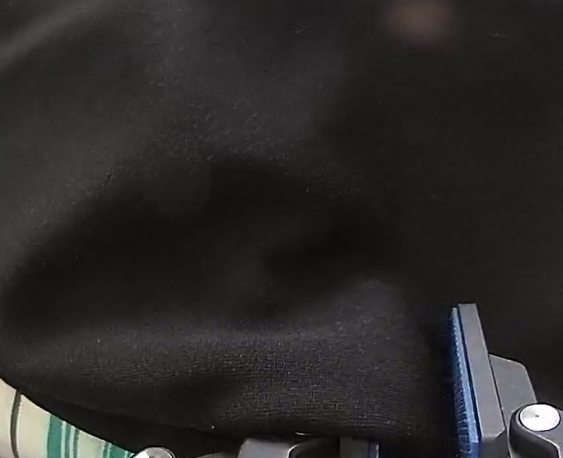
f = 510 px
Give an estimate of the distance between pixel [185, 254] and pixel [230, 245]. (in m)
0.013 metres.
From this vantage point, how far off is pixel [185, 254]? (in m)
0.138 metres.
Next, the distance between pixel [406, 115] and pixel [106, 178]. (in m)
0.088 metres.
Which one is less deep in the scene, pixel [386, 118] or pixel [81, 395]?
Pixel [81, 395].
